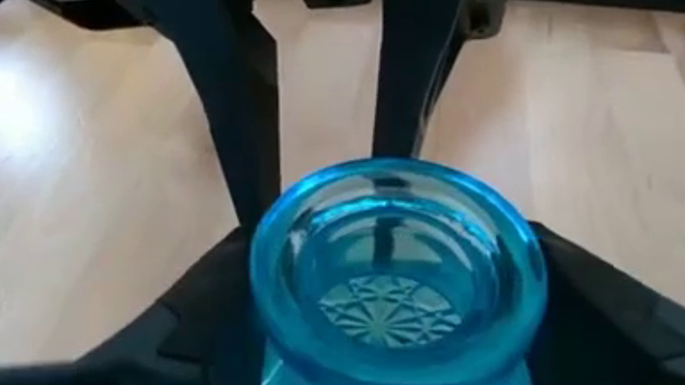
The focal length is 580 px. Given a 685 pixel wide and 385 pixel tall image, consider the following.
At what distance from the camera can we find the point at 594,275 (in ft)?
0.275

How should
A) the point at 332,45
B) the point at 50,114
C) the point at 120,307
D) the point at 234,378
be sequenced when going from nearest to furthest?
the point at 234,378 < the point at 120,307 < the point at 50,114 < the point at 332,45

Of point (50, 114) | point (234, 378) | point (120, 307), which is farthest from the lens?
point (50, 114)

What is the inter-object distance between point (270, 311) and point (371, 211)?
1.08 inches

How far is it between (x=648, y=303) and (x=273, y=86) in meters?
0.107

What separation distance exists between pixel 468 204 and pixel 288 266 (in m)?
0.034

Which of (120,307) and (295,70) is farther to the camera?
(295,70)

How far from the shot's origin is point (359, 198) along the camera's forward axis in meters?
0.104

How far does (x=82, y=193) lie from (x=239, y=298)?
0.229 m

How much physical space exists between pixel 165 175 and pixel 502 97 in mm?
193

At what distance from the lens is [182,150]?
0.984 ft

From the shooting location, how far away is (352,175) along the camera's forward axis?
0.345 feet

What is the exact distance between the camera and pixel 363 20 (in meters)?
0.398

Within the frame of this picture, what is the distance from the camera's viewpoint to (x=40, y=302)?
9.20 inches

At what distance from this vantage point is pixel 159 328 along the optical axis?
0.223 feet

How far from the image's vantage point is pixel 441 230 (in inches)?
4.01

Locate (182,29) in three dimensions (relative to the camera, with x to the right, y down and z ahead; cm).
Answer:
(-3.9, -4.0, 13.9)

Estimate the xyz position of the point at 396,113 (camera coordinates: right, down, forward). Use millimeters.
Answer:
(13, -19, 139)

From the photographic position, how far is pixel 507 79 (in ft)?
1.134

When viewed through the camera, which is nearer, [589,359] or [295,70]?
[589,359]

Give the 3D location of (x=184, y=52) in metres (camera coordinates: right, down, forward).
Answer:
(-0.040, -0.035, 0.142)

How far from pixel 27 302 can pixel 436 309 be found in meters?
0.200

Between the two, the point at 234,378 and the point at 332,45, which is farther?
the point at 332,45
